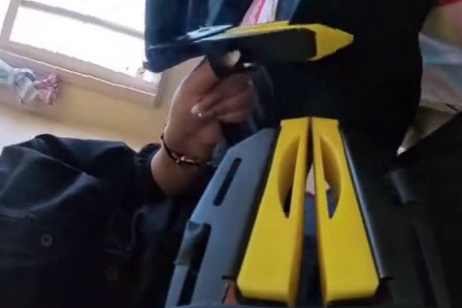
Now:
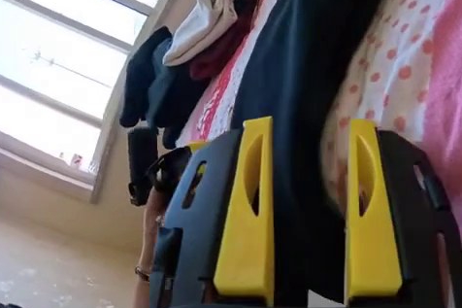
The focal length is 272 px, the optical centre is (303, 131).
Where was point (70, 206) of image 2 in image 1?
[136, 111]
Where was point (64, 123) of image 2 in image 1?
[128, 43]
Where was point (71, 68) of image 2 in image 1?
out of view
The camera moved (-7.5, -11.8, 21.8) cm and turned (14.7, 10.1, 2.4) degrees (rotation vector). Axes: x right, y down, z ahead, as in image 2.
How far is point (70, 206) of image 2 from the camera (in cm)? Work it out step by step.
Same point in image 1: (136, 111)
Lens distortion: too large to triangulate
Depth ≈ 126.5 cm
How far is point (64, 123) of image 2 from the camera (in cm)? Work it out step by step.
Same point in image 1: (128, 43)
Lens distortion: too large to triangulate
Depth ≈ 140.5 cm
